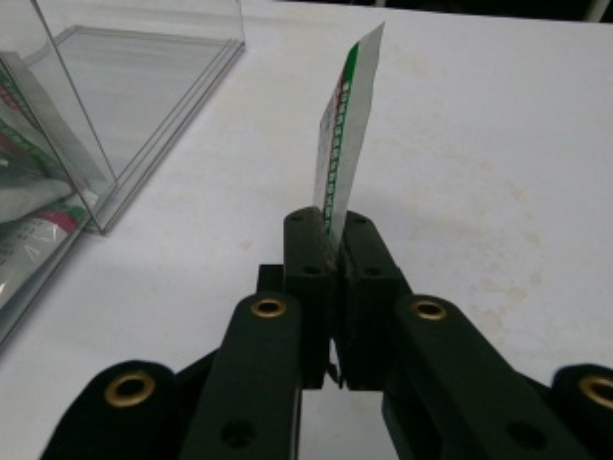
What depth does the camera see the spot at 98,259 at (mm)? about 179 millimeters
What depth does the camera see the spot at 612,194 at (mm)? about 204 millimeters
What depth does the camera see the spot at 276,37 at (mm)? about 315 millimeters
What depth does the camera see the spot at 89,378 at (mm)? about 145 millimeters
What depth does the camera see the spot at 364,376 at (mm)? about 83 millimeters
